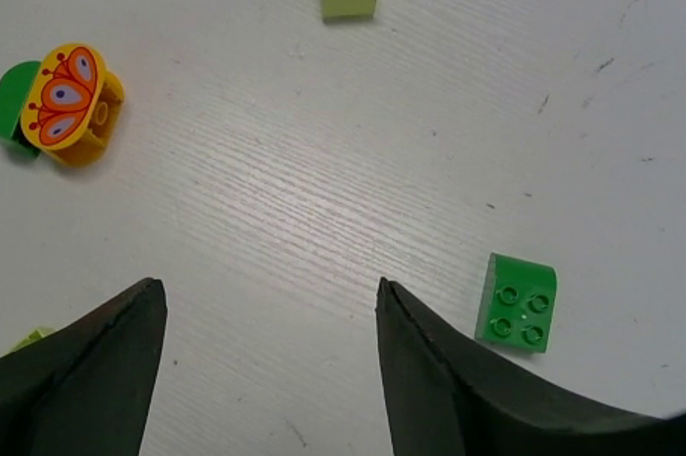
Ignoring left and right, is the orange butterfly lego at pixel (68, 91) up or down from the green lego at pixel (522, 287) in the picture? Up
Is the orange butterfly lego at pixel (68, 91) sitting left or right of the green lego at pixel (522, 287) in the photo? Left
